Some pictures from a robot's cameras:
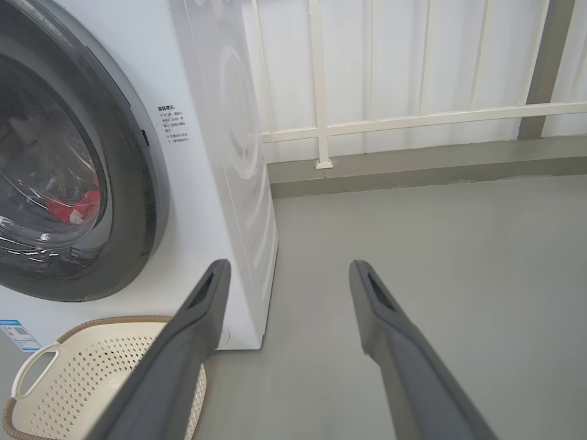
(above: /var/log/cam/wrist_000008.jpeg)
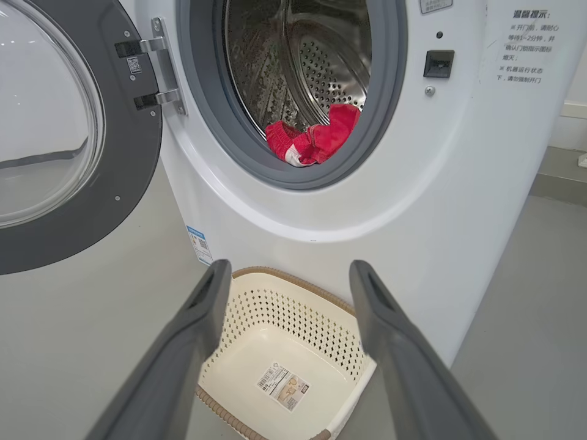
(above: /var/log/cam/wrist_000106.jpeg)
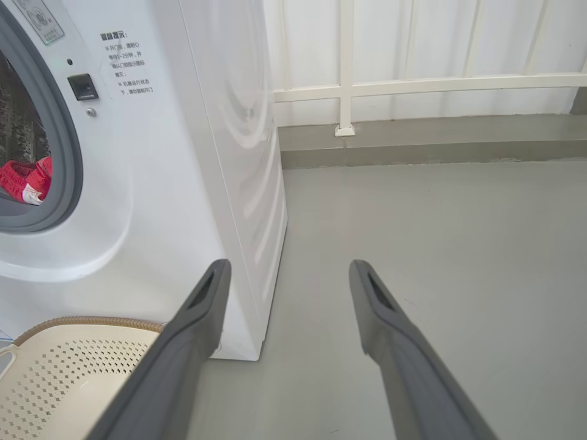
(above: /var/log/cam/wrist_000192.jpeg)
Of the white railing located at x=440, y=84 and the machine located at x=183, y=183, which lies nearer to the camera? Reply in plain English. The machine is in front.
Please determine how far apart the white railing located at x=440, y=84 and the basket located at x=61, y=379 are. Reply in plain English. roughly 130.5 centimeters
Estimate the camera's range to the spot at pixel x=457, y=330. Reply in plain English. It's roughly 54.3 centimeters from the lens.
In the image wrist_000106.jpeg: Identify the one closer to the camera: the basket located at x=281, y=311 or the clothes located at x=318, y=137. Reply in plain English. It looks like the clothes is nearer.
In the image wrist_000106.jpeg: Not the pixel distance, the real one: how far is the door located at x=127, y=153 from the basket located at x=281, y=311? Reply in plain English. My estimate is 37.7 centimeters.
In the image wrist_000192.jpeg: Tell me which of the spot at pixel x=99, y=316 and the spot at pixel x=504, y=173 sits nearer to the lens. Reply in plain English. That's the spot at pixel x=99, y=316.
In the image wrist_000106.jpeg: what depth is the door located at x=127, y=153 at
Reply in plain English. It's roughly 46.8 centimeters from the lens.
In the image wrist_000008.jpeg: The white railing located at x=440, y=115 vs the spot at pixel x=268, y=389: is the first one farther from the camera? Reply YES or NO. YES
